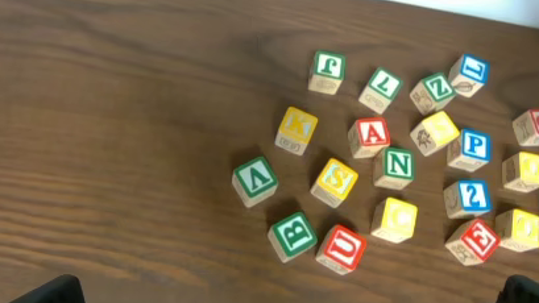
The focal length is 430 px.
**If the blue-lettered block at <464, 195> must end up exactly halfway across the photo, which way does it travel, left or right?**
left

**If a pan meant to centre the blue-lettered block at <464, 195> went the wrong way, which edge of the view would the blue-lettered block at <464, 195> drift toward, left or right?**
right

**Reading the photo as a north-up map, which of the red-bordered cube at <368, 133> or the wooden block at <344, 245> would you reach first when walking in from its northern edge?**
the red-bordered cube

